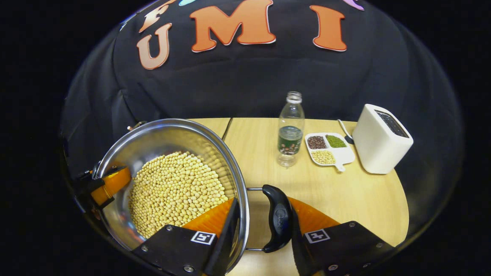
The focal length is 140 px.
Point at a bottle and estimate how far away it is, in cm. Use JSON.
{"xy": [292, 114], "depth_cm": 26.3}
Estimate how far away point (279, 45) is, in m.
0.398
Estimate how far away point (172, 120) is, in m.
0.176
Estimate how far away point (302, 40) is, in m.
0.361
